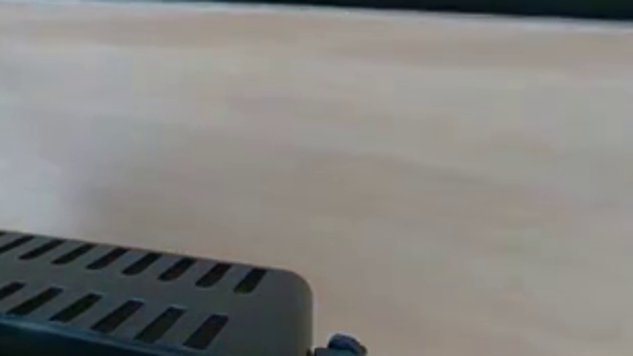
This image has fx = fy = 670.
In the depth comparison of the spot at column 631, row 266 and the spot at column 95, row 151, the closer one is the spot at column 631, row 266.
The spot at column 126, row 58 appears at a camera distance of 201 mm.
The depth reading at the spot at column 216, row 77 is 195 mm.
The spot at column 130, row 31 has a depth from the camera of 199 mm.
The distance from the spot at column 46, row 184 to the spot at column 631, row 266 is 171 mm.
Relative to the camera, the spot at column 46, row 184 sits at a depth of 210 mm.
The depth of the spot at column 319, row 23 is 188 mm.
